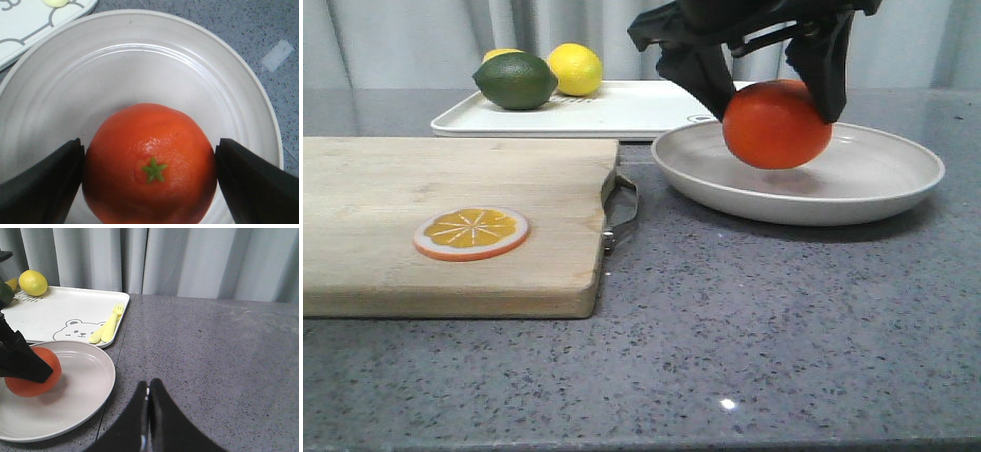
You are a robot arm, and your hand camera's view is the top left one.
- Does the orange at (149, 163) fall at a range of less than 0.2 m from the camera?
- Yep
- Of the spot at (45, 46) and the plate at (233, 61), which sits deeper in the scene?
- Comparing how far the spot at (45, 46) and the plate at (233, 61) are from the camera, the farther is the plate at (233, 61).
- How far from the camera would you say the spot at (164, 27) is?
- In this image, the depth of the spot at (164, 27) is roughly 0.178 m.
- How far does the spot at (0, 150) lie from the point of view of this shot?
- The spot at (0, 150) is at a depth of 0.139 m.
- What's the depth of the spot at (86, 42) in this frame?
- Seen from the camera, the spot at (86, 42) lies at a depth of 0.169 m.
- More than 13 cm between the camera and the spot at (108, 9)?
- Yep
